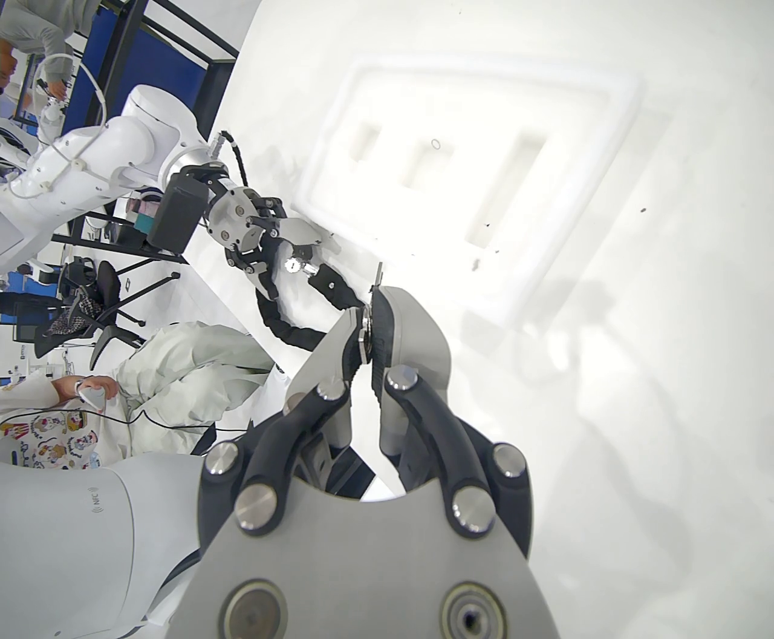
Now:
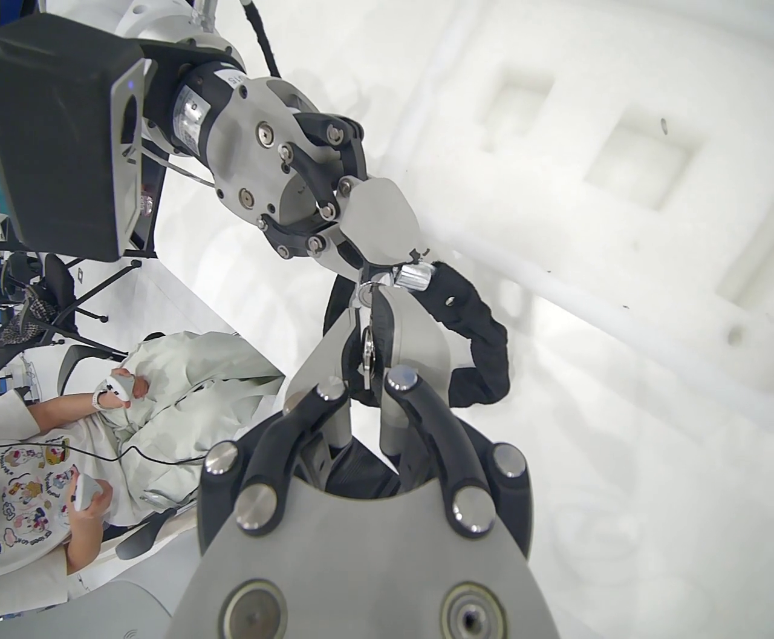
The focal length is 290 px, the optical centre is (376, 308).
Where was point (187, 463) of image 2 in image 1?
[180, 429]
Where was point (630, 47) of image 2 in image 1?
[426, 100]
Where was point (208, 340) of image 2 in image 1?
[215, 331]
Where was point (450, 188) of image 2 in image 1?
[333, 193]
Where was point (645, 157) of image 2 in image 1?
[429, 165]
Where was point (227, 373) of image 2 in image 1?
[226, 359]
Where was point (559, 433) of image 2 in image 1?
hidden
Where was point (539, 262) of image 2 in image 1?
[373, 234]
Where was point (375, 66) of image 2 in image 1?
[314, 120]
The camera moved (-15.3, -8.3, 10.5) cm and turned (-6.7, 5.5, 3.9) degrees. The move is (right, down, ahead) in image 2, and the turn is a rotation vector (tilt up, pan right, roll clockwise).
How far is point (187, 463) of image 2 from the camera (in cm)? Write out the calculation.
In image 1: (180, 429)
Lens distortion: small
Corrected for the turn = (180, 429) rotated by (6.7, -5.5, -3.9) degrees = (155, 412)
Parallax in y = 412 - 463 = -51 px
Pixels from centre = 412 - 308 = 104 px
Depth = (focal length · move down - pixels from centre · move ahead) / parallax = (290 · (-8.3) - 104 · 10.5) / (-51) = (-2407 - 1092) / (-51) = -3499 / (-51) = 68.6 cm
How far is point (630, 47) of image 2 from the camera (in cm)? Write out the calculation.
In image 1: (426, 100)
Lens distortion: too large to triangulate
Estimated depth ≈ 15.9 cm
